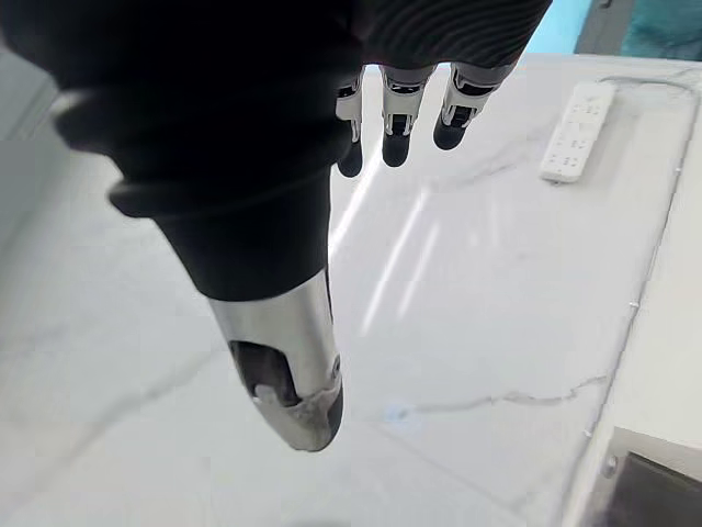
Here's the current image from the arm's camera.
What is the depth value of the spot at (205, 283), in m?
0.066 m
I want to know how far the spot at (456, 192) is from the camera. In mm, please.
575 mm
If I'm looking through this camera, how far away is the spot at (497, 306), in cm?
50.1 cm
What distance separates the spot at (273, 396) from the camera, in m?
0.080 m
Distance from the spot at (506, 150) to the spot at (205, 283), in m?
0.631 m
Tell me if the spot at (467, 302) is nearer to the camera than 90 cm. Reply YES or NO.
YES
